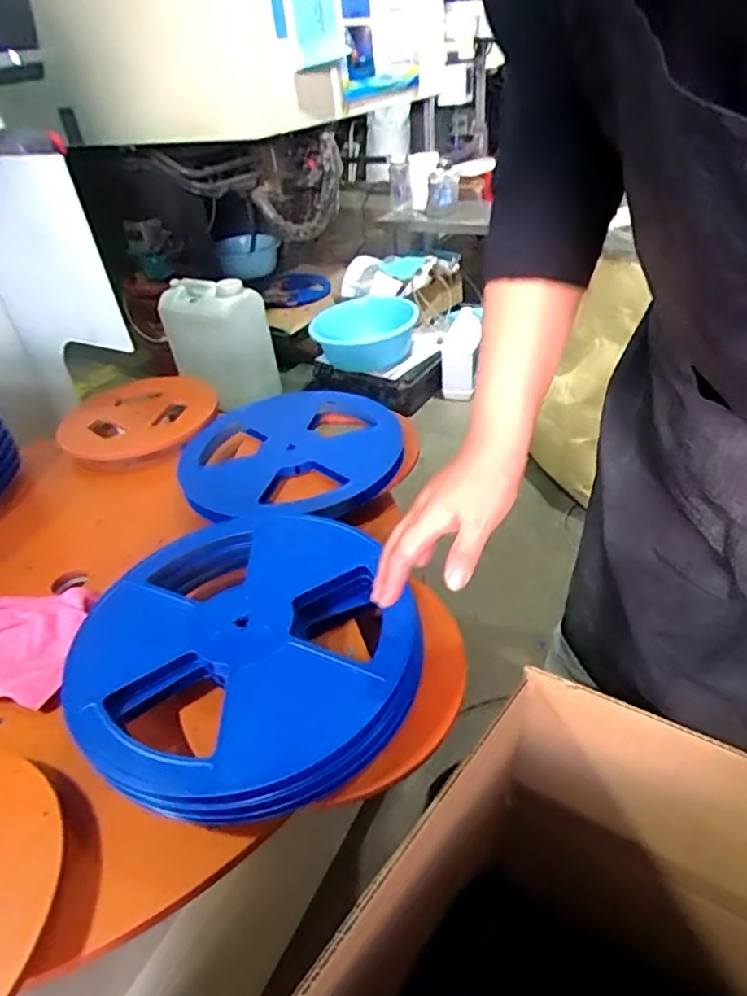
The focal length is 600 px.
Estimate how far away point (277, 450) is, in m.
0.866
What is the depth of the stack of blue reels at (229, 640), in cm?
58.5
